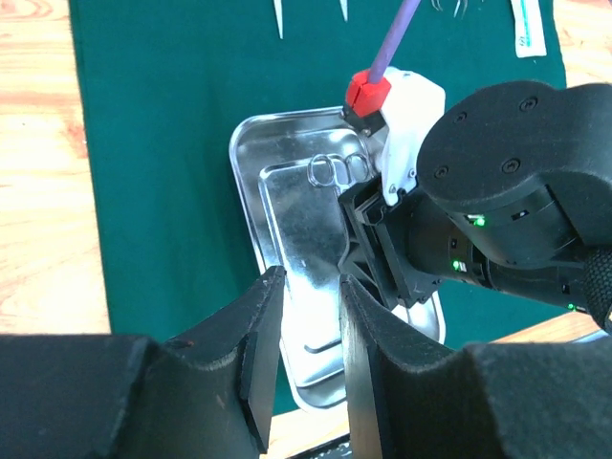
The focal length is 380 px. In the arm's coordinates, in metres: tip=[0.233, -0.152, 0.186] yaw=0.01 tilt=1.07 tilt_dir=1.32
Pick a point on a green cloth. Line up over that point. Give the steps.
Green cloth: at (173, 72)
Spot straight below the gripper: (222, 279)
Error right in the image ≈ -0.050 m
Error up in the image ≈ 0.166 m
Image right, in the arm's axes = (cos(yaw), sin(yaw)) = (cos(0.01), sin(0.01)) = (1.000, 0.010)
Image up, in the arm's axes = (-sin(yaw), cos(yaw)) = (-0.010, 1.000)
Move = error right × image right + error up × image up = -0.050 × (1.000, 0.010) + 0.166 × (-0.010, 1.000) = (-0.052, 0.166) m
Goal = tip + move = (0.233, -0.152) + (-0.052, 0.166) = (0.181, 0.014) m
Distance to move = √((-0.052)² + 0.166²) = 0.174 m
Already lined up (within 0.02 m)? 0.174 ≥ 0.02, so no
